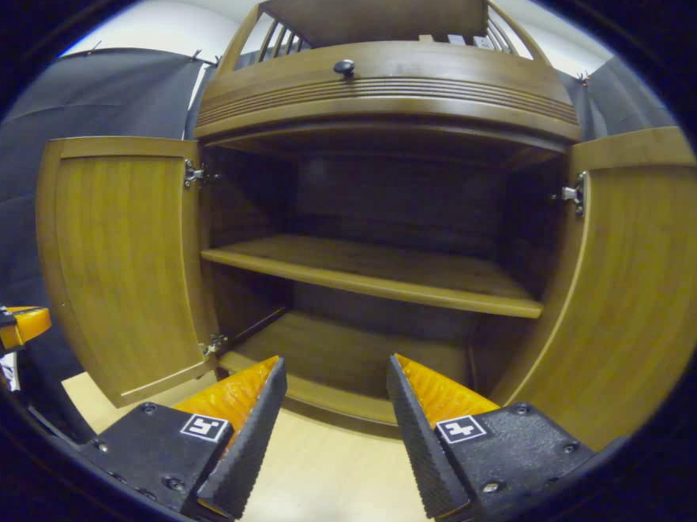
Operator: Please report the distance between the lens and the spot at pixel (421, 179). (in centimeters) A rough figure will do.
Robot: 50 cm
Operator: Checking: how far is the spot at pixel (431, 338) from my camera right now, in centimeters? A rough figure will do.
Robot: 63 cm
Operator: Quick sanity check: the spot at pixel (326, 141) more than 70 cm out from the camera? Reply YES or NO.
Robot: NO
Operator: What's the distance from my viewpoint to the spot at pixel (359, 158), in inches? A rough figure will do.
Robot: 21 in
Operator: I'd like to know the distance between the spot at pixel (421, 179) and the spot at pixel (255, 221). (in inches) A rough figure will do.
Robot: 14 in
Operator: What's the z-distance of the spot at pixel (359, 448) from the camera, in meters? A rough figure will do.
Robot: 0.36 m
